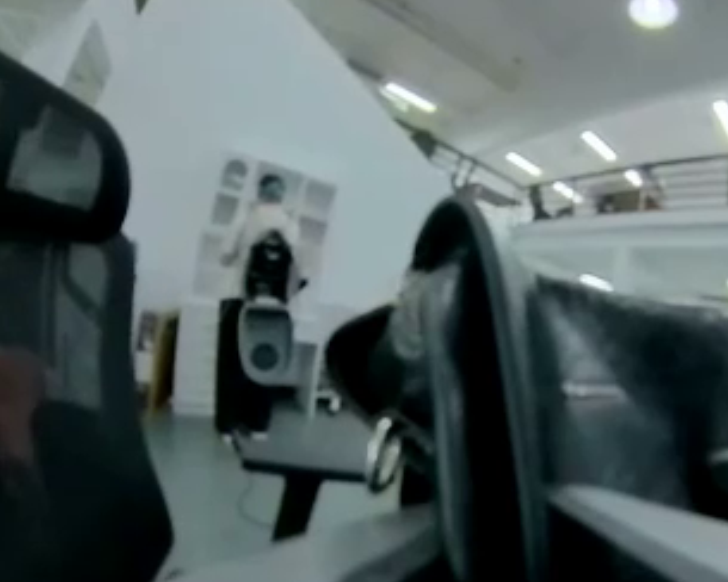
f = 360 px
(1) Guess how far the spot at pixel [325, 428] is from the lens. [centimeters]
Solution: About 268.3 centimeters.
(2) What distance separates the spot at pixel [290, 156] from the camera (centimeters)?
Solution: Depth: 309.4 centimeters.
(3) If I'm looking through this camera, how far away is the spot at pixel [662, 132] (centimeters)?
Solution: That's 540.9 centimeters.
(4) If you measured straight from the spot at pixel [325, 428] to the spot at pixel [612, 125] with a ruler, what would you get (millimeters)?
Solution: Best guess: 7807 millimeters.
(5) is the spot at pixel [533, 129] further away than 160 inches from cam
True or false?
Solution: true
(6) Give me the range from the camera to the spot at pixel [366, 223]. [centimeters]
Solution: Depth: 343.9 centimeters.
